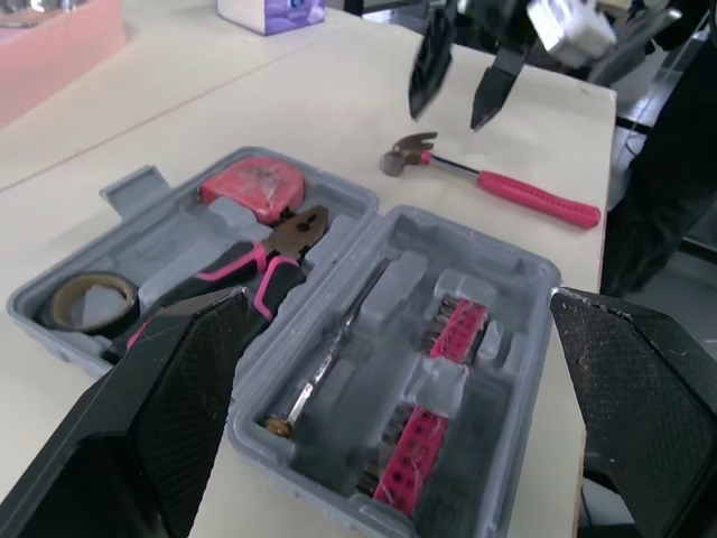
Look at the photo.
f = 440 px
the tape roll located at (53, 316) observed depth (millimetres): 211
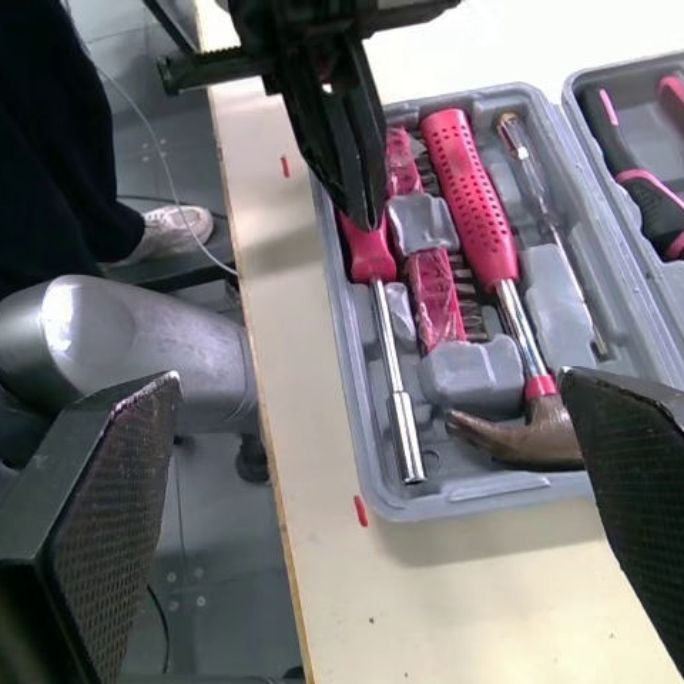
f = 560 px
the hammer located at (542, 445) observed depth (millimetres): 193
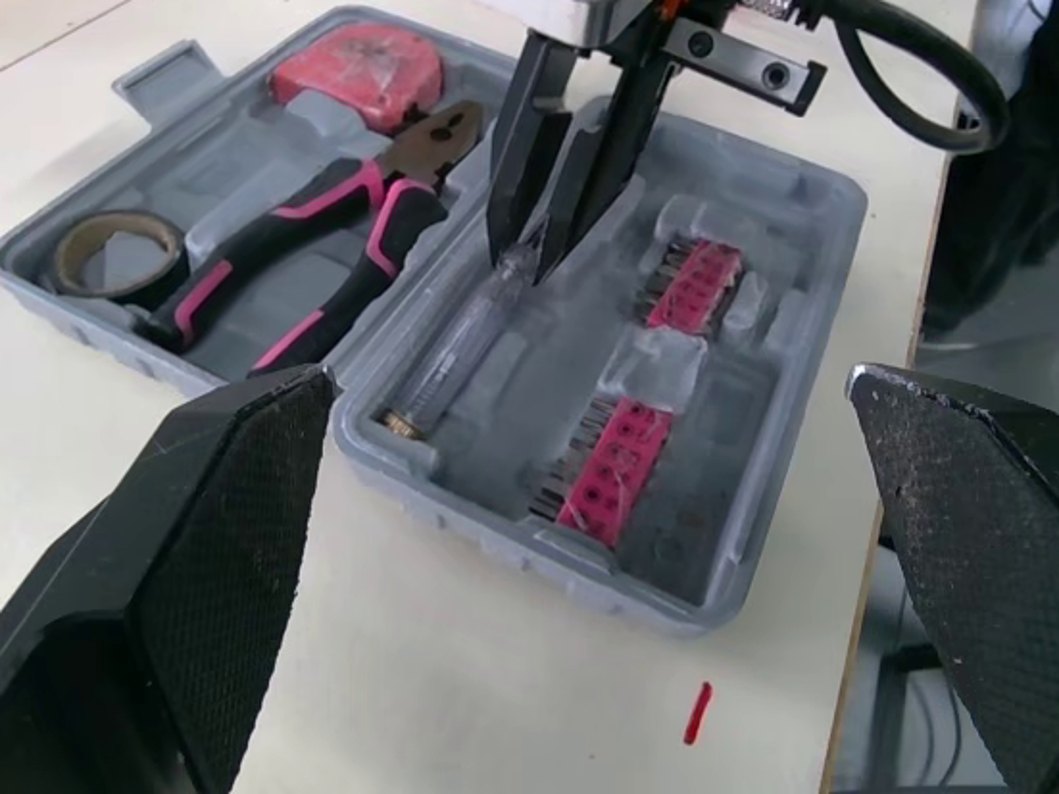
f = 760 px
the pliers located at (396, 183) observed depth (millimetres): 269
